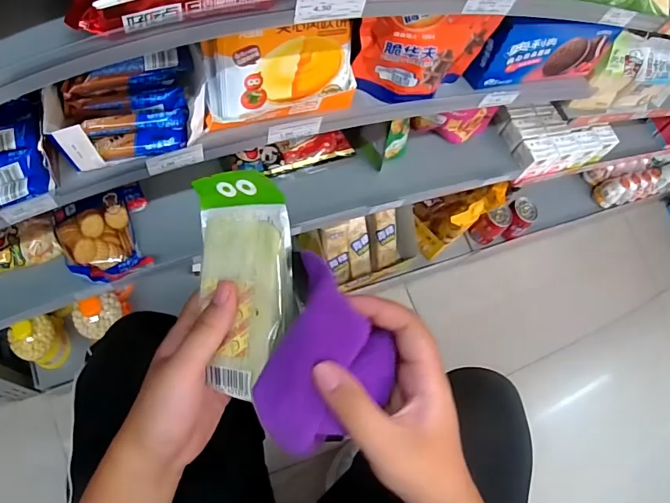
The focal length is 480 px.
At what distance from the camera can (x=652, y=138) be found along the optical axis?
99.1cm

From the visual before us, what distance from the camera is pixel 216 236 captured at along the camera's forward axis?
317 millimetres

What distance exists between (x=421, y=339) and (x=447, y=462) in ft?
0.27

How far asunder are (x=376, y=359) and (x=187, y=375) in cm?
11.9

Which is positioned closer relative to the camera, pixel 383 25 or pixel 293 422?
pixel 293 422

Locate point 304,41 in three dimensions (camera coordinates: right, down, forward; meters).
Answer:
(-0.024, -0.183, 0.386)

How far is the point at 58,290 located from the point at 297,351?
17.50 inches

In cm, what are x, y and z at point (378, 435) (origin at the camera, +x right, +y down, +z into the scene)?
(2.6, 10.6, 26.3)

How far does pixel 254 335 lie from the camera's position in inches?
11.69

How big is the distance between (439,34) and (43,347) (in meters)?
0.71

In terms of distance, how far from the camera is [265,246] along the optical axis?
0.30m

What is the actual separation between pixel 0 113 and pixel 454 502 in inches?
19.40

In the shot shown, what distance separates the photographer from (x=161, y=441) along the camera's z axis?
0.907 ft

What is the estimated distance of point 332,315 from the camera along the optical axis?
28.1 cm

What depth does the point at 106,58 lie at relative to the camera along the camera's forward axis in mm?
271

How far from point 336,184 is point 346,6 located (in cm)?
37.1

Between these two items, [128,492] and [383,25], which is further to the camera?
[383,25]

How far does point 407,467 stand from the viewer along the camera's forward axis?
0.27 m

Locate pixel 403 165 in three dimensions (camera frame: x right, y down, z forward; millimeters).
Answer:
(105, -133, 726)

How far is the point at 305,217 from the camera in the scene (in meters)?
0.65
